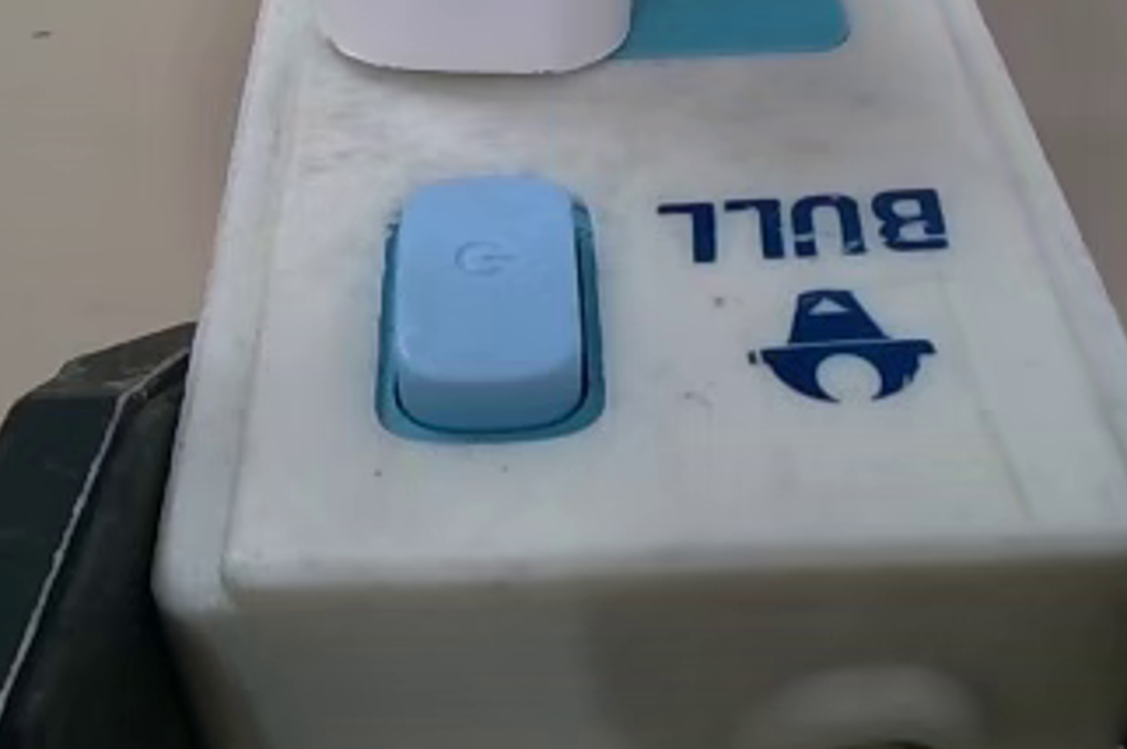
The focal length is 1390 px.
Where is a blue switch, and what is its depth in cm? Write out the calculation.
Position in the image: (484, 306)
Edges: (383, 308), (593, 308)
Size in pixels = 593 - 383 = 210 px
True size: about 1.2 cm
Distance from the camera = focal length * true size / size in pixels = 1390 * 1.2 / 210 = 7.9 cm
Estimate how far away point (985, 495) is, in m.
0.070
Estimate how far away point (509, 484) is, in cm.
7.2
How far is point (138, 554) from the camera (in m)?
0.072
